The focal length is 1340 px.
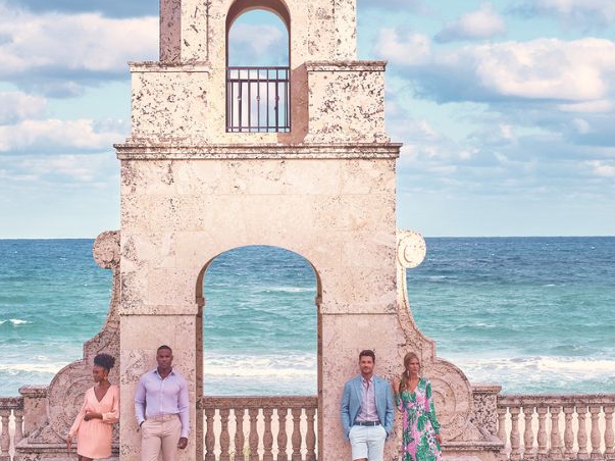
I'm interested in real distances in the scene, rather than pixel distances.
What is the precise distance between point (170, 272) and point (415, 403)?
9.73ft

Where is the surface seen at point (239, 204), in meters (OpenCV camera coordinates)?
(-0.74, -0.28, 14.40)

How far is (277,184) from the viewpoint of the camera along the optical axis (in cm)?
1439

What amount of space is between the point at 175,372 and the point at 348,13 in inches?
172

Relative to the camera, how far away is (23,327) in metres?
53.6

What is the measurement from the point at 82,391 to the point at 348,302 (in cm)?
326

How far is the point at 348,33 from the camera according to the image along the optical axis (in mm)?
14833

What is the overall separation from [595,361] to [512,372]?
466 centimetres

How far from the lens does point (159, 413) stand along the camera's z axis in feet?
46.1

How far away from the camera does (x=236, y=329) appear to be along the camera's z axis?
5306 cm

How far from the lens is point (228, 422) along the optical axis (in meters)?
16.4

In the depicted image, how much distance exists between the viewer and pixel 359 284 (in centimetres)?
1439

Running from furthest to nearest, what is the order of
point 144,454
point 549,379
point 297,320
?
1. point 297,320
2. point 549,379
3. point 144,454

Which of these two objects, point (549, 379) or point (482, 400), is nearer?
point (482, 400)

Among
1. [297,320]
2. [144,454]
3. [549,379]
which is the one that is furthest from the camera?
[297,320]

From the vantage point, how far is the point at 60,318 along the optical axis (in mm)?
56188

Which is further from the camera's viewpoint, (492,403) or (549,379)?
(549,379)

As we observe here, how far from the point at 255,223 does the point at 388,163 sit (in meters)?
1.56

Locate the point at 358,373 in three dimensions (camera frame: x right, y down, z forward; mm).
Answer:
(545, 1530, 14455)

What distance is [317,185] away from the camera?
14.4 m

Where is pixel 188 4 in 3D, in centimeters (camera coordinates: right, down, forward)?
(-131, -249, 1465)

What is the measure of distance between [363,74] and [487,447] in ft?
14.9
